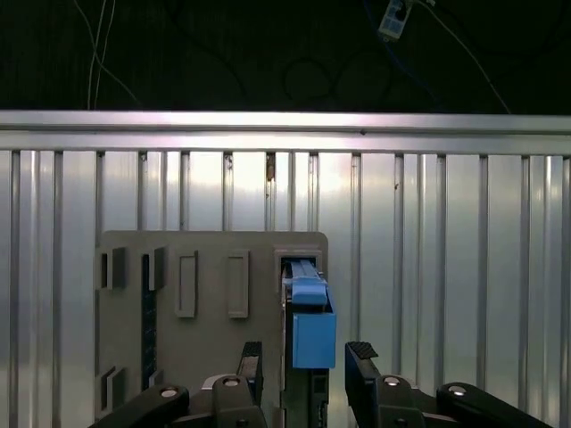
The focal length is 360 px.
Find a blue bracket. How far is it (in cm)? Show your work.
Position in the image: (314, 325)
Edges: (292, 316), (335, 312)
Size in pixels = sqrt((335 - 292)^2 + (316 - 312)^2) = 43 px
True size: about 2.2 cm
Depth = focal length * true size / size in pixels = 360 * 2.2 / 43 = 18.4 cm
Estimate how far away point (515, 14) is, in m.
1.154
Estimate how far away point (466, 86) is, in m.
1.156
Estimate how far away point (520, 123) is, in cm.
32.6
